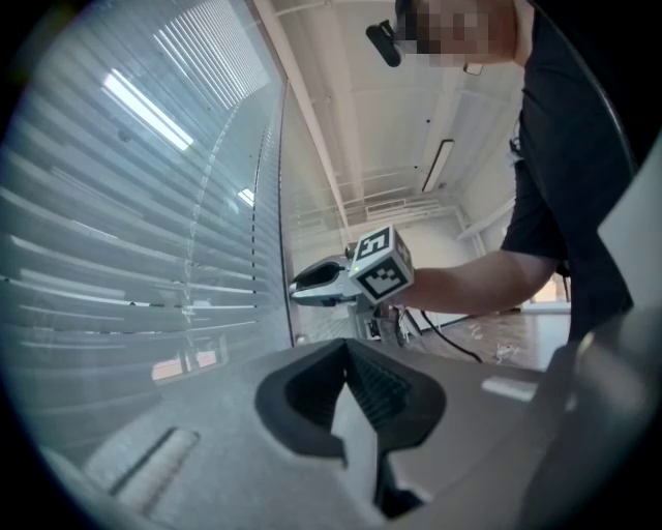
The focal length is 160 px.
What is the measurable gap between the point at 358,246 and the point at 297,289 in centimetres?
12.6

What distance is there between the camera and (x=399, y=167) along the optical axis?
271.4 centimetres

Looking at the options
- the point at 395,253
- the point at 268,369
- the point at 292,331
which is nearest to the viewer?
the point at 268,369

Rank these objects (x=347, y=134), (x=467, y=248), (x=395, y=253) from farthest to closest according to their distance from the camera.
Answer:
1. (x=467, y=248)
2. (x=347, y=134)
3. (x=395, y=253)

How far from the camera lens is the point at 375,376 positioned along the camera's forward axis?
2.70 inches

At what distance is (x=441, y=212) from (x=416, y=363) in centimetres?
414.2

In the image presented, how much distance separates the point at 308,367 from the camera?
2.59 inches

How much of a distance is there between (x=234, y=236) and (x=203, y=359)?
0.535 ft

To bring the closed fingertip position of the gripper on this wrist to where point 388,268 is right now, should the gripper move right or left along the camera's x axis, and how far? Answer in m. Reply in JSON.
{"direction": "right", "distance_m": 0.053}

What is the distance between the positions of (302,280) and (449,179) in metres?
4.05

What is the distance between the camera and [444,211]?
10.366 ft

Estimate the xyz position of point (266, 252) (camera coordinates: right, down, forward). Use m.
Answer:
(-0.127, -0.016, 0.268)

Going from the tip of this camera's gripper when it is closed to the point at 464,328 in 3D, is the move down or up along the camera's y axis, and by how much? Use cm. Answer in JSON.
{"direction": "down", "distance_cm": 133.4}

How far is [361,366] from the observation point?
0.264ft

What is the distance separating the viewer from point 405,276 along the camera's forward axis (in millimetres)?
184

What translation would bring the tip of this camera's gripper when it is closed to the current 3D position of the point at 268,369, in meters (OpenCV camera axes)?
(-0.040, -0.003, -0.049)

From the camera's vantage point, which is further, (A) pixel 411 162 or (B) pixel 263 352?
(A) pixel 411 162

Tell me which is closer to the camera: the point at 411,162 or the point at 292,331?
the point at 292,331

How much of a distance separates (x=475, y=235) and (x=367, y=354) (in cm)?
421.2

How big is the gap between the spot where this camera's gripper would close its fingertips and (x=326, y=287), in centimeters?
12.7

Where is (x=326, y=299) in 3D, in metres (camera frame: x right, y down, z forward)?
(-0.015, 0.058, 0.231)

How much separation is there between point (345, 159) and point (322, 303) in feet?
9.80

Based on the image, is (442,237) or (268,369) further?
(442,237)

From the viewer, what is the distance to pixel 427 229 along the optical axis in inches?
130.32

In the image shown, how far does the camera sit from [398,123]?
1.87 meters

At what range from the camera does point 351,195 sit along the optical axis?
338.1 centimetres

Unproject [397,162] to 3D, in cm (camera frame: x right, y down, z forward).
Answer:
(117.0, -190.1, 259.4)
